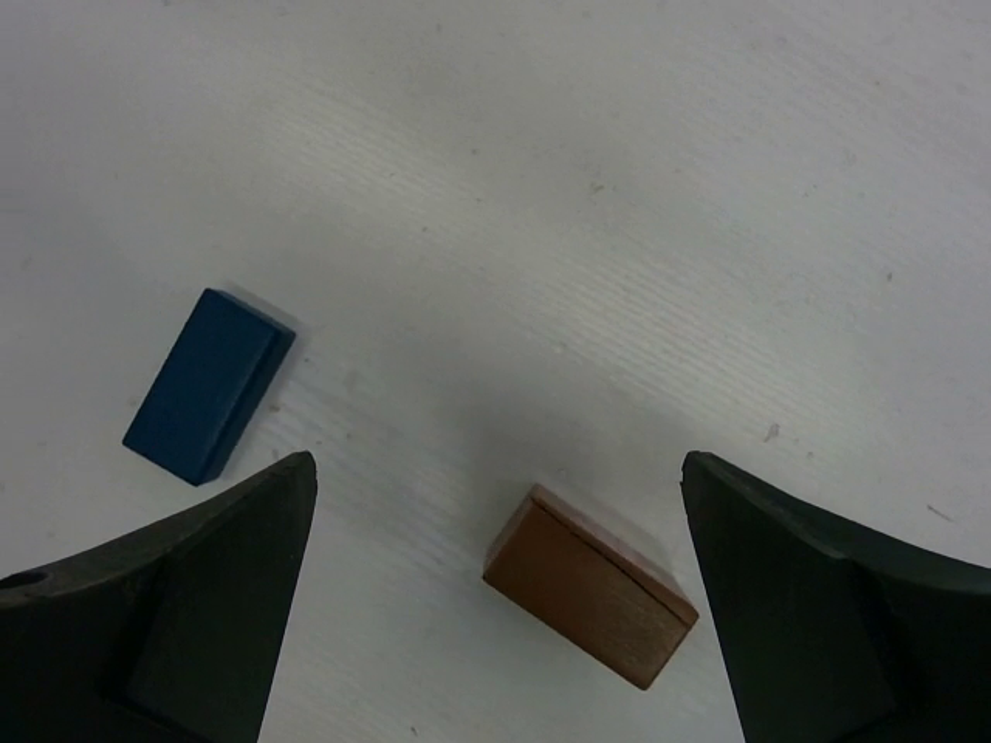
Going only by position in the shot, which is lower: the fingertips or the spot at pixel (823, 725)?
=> The spot at pixel (823, 725).
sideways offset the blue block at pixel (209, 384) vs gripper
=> 9.5 centimeters left.
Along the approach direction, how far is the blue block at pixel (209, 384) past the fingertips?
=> ~4.2 centimeters.
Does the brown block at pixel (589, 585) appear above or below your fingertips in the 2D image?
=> Below.
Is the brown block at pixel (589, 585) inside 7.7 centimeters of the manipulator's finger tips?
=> Yes.
